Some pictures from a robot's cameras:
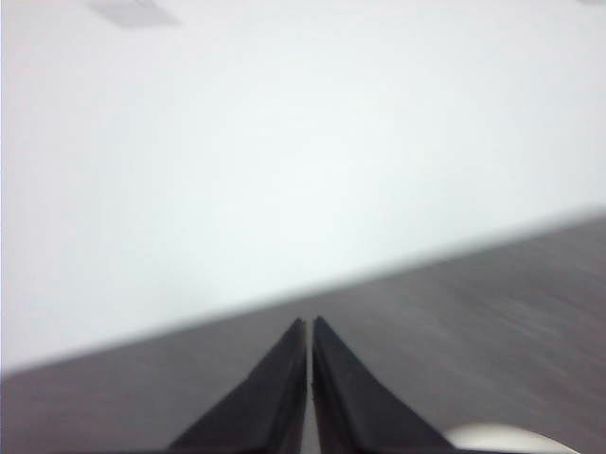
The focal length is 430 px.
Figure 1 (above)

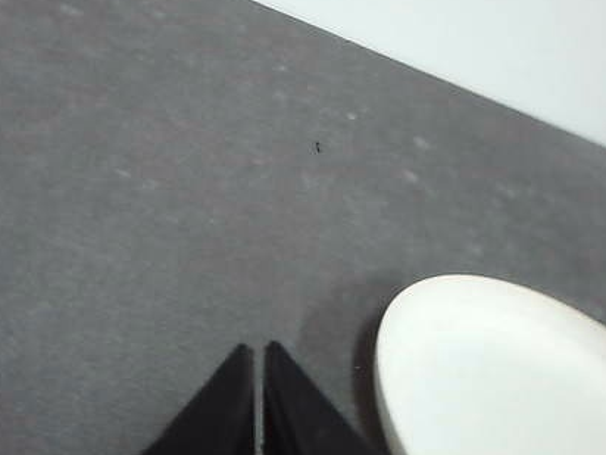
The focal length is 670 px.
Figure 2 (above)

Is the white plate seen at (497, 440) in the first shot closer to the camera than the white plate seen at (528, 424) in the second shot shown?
no
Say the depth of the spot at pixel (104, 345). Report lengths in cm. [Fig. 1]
68.8
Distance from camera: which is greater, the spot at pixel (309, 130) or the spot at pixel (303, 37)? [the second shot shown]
spot at pixel (303, 37)
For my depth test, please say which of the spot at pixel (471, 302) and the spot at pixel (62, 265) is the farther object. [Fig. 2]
spot at pixel (471, 302)
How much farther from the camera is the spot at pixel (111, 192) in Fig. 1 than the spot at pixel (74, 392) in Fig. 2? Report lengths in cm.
38.6
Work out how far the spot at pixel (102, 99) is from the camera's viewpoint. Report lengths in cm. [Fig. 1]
59.1
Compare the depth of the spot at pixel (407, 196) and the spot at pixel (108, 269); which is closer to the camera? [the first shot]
spot at pixel (108, 269)
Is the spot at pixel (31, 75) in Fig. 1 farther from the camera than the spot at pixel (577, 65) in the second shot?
no
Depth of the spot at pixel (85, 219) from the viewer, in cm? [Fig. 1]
62.6
